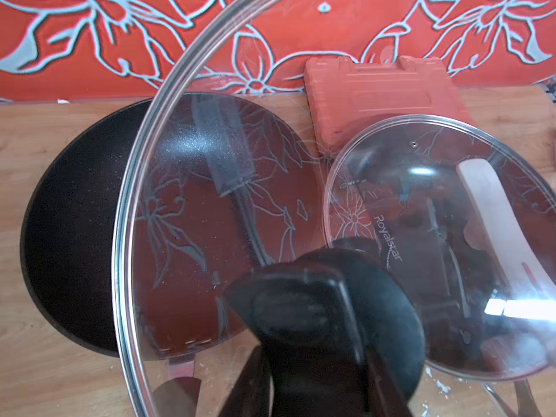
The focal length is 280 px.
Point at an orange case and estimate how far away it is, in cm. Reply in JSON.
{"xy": [381, 89], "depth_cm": 49.4}
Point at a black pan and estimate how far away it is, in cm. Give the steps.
Location: (72, 241)
Edges: (64, 335), (90, 126)
Apparent size = √((90 - 64)² + (335 - 126)²) = 211 px
Real size ≈ 23.2 cm
Distance = focal length × real size / apparent size = 280 × 23.2 / 211 = 30.8 cm
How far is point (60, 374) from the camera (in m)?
0.325
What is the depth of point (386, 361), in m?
0.084
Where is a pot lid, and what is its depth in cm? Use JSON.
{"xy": [385, 45], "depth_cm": 51.7}
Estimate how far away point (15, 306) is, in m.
0.360
